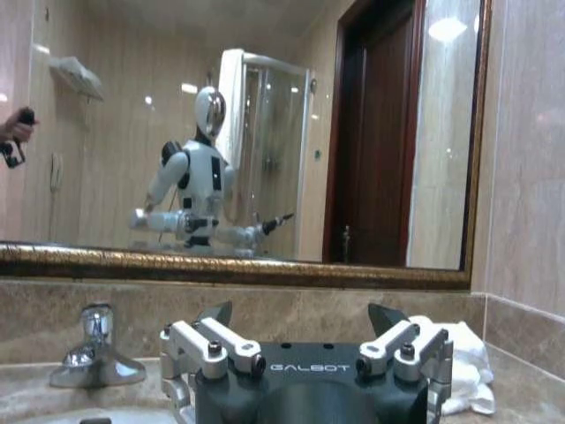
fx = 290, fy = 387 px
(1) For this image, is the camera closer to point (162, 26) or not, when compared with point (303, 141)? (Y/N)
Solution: Y
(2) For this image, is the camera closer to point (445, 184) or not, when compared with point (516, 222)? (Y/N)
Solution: N
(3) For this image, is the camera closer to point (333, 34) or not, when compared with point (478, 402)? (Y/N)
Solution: N
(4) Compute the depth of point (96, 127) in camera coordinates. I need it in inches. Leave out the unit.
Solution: 43.4
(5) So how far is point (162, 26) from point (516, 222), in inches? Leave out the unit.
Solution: 50.5
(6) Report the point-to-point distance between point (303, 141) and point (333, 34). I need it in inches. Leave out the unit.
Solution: 22.6
